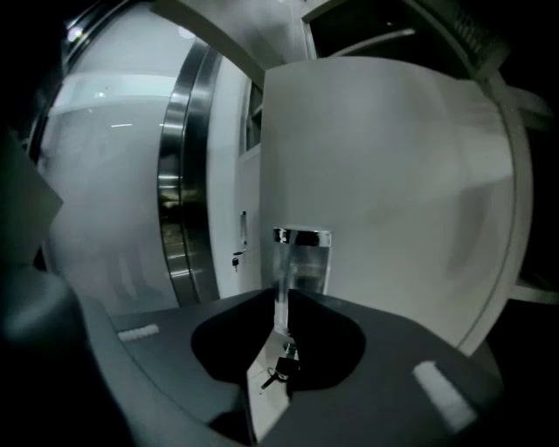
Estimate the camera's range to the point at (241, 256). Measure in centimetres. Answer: Somewhere near 45.1 cm.
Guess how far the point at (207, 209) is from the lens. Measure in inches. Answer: About 15.7 in.
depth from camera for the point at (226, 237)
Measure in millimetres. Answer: It's roughly 453 mm from the lens.
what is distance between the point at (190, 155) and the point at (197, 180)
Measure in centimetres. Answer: About 7.9 cm apart.
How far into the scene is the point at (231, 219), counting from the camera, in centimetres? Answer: That's 45.5 cm.
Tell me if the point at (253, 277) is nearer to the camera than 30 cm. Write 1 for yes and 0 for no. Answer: 0
